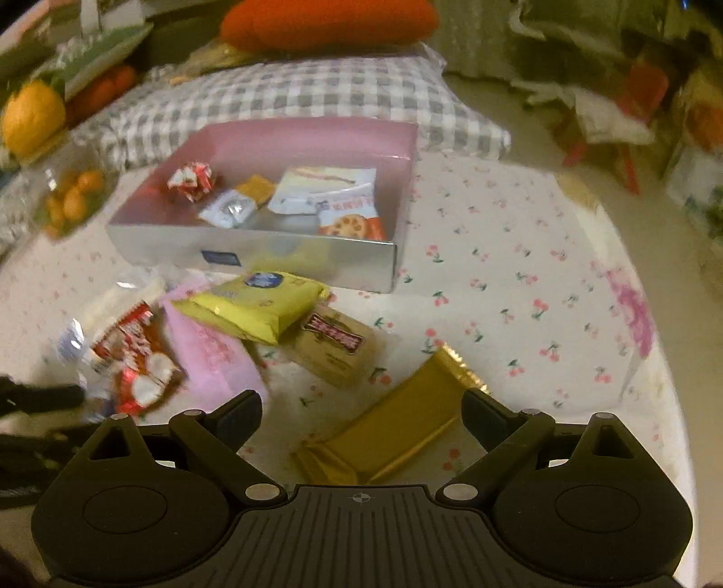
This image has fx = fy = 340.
1. How far into the scene is the tan packet at <336, 348>, counting from the camera? Roughly is fine. Write numbers in words.
seven inches
2. Verify: width of the tan packet at <336, 348> > 1 inch? (yes/no)
yes
3. Along the viewing direction, how far away is the gold bar packet at <393, 434>? Roughly is fine. Write numbers in words.
seven inches
